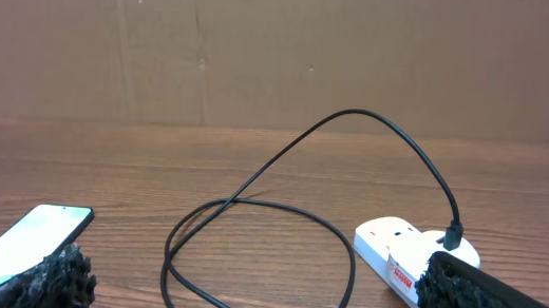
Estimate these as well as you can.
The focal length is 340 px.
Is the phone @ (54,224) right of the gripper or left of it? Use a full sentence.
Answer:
To grasp the phone @ (54,224), the jaws have to slide left.
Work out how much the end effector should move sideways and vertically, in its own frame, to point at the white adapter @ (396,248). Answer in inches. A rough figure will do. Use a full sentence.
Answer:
In the gripper frame, pointing the fingers straight at the white adapter @ (396,248) calls for a shift of 5 in to the right and 5 in down.
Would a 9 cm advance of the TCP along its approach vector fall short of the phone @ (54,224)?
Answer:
Yep
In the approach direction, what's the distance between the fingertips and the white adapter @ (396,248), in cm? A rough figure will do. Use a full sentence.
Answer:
Only counting the approach direction, the white adapter @ (396,248) is forward of the fingertip plane by 16 cm.
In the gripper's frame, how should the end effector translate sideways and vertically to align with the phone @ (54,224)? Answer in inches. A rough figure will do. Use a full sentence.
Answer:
To center the phone @ (54,224) on the tool axis, the gripper moves 9 in to the left and 7 in down.
